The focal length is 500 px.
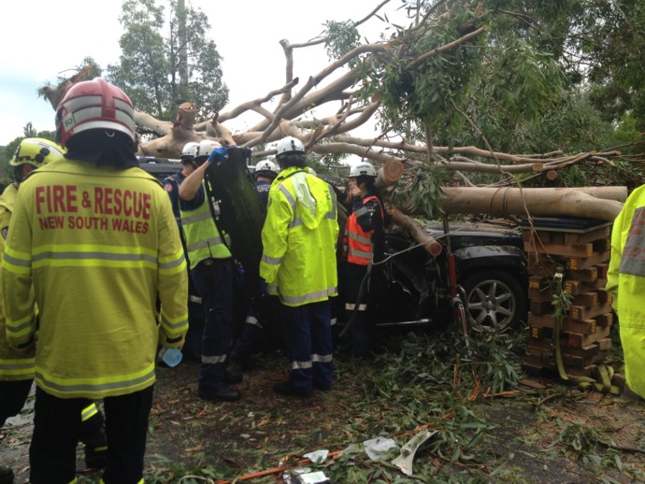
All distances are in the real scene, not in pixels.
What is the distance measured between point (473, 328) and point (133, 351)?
363cm

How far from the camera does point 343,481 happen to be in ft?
9.43

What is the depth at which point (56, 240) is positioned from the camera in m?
2.03

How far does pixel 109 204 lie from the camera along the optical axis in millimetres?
2084

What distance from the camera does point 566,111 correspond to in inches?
275

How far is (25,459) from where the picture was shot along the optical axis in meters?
3.21

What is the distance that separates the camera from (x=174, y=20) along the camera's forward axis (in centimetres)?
1806

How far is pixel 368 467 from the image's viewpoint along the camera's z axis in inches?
118

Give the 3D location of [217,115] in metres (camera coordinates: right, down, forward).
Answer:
(-1.35, -1.62, 6.38)

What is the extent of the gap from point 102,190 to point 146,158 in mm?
4087

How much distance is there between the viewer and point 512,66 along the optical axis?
15.3 feet

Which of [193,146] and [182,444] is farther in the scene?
[193,146]

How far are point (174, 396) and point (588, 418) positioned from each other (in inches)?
128

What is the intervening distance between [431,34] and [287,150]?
1.71 metres

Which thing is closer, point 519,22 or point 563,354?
point 563,354

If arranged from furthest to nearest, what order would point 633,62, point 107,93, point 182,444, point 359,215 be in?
point 633,62 > point 359,215 > point 182,444 > point 107,93

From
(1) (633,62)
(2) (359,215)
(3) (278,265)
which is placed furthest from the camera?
(1) (633,62)

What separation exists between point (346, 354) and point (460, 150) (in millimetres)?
2721

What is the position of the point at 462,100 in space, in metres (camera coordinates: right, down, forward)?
(1.31, -1.33, 4.66)

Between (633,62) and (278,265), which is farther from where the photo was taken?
(633,62)

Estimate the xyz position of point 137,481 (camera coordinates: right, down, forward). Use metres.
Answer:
(-0.84, 1.09, 2.25)

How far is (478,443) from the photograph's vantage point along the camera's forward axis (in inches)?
128

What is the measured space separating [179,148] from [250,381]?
380cm
